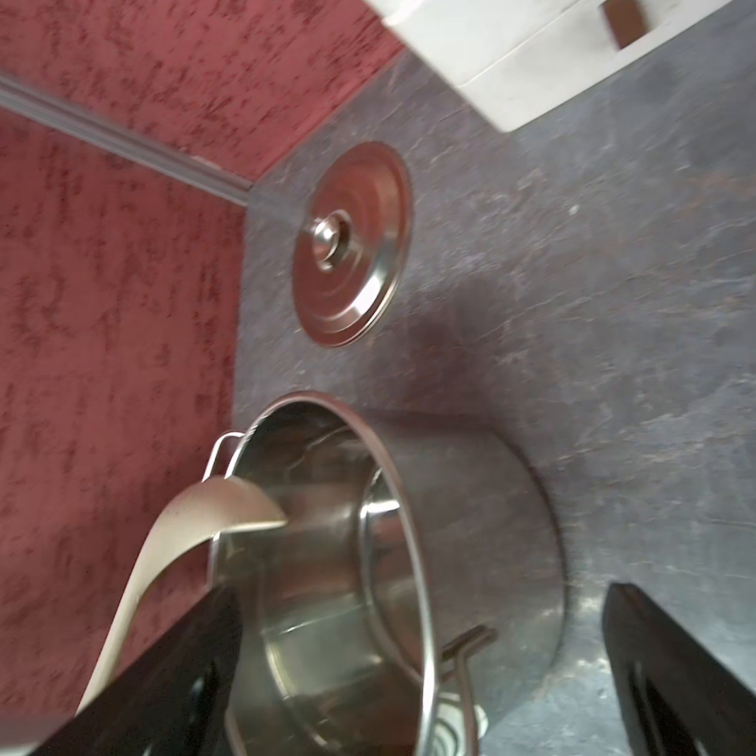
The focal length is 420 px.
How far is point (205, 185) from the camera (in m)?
0.825
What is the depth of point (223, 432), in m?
0.822
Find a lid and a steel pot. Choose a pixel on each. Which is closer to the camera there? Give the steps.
Lid: at (349, 256), depth ≈ 55.3 cm
Steel pot: at (400, 594), depth ≈ 43.6 cm
Depths: 43.6 < 55.3
Closer: steel pot
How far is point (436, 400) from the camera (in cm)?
44.1
